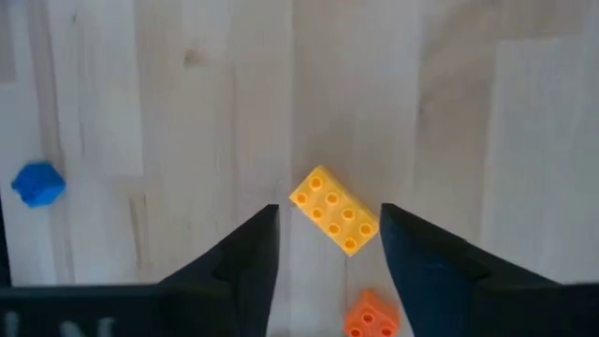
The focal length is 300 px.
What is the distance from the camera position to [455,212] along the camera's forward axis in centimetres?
22.3

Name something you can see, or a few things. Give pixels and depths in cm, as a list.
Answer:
- orange block (370,316): 23.6 cm
- yellow block (334,210): 22.4 cm

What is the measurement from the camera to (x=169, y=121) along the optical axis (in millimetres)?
265

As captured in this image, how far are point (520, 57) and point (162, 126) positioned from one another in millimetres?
279

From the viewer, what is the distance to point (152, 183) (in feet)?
0.910

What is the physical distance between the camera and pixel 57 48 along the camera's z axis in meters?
0.281

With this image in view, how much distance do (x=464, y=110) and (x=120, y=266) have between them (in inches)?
13.24

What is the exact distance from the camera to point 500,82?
205 mm

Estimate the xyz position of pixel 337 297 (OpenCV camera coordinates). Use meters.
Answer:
(0.032, 0.108, 0.253)

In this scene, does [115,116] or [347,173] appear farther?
[115,116]

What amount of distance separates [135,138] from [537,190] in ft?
1.065

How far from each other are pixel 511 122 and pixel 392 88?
3.28 inches

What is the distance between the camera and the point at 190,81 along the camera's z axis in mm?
255

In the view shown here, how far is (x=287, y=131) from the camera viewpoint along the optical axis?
242mm

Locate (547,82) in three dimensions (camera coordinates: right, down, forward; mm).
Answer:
(165, -56, 198)

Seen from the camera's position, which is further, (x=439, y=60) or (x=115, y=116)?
(x=115, y=116)

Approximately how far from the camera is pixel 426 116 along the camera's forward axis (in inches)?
8.59

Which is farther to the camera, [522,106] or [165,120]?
[165,120]
